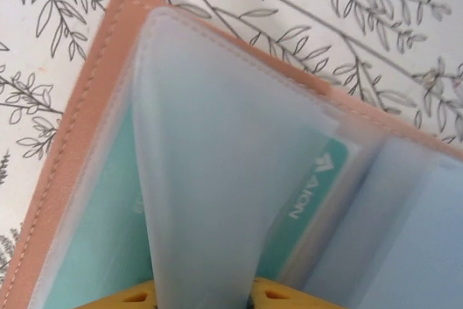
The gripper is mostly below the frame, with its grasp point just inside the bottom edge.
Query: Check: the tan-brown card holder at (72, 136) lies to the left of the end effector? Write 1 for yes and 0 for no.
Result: 1
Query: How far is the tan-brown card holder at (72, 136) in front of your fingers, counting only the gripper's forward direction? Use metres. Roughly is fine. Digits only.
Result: 0.02
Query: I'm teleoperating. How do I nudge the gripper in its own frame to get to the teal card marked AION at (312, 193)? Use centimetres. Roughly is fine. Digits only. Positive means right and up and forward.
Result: [3, 3, 1]
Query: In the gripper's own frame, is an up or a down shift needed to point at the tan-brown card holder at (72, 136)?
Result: up
